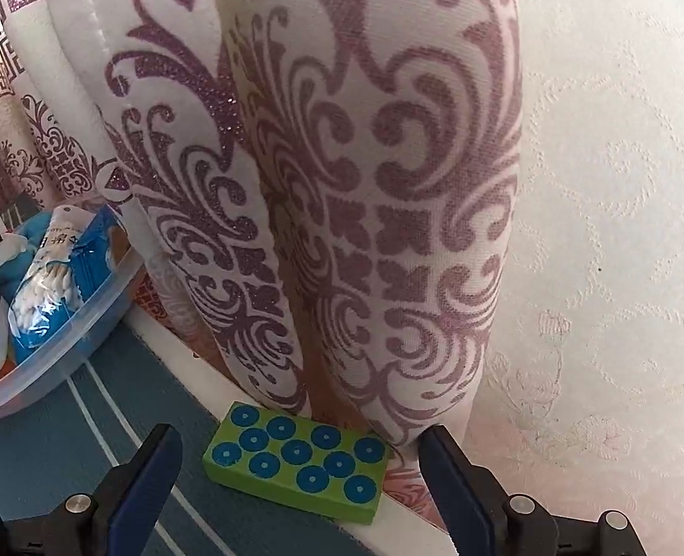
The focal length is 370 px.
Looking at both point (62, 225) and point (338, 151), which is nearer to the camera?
point (338, 151)

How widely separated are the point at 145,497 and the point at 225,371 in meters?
0.086

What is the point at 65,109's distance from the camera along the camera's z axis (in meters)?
0.123

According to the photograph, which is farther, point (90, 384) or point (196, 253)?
point (90, 384)

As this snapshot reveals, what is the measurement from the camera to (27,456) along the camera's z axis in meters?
0.113

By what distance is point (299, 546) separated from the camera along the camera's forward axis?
95 millimetres

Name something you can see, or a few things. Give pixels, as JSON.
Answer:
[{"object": "bowl", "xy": [0, 410]}]

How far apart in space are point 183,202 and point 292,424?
0.079m

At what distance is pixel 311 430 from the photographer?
0.114 m

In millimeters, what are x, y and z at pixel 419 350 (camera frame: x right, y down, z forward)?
(18, 16, 81)

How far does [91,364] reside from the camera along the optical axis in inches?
6.26

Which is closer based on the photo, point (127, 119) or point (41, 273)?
point (127, 119)

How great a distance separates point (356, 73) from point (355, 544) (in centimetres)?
12.5

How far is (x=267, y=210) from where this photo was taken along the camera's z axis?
8.2 cm

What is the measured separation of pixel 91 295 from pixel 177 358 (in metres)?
0.068

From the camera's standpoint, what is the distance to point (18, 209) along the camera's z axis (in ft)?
1.255

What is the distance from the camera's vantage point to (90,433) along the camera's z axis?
0.416ft

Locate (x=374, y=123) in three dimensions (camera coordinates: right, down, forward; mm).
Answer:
(6, -25, 55)
